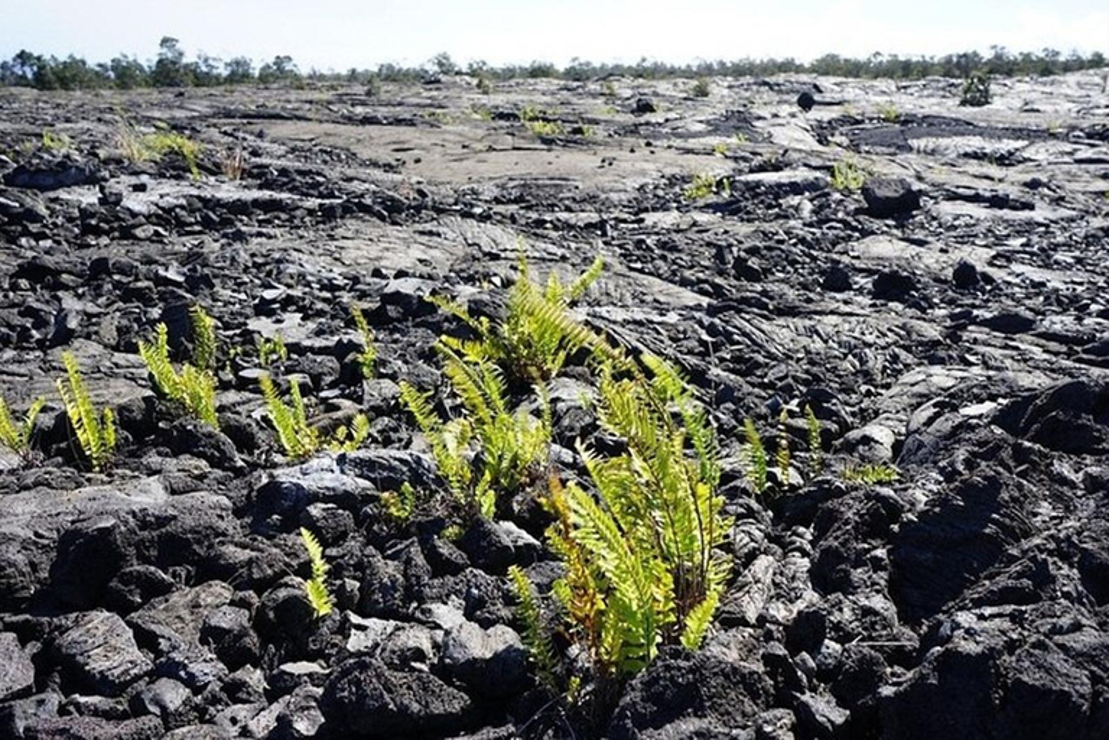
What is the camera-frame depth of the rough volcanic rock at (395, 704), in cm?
220.3
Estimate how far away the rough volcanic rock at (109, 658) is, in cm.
241.8
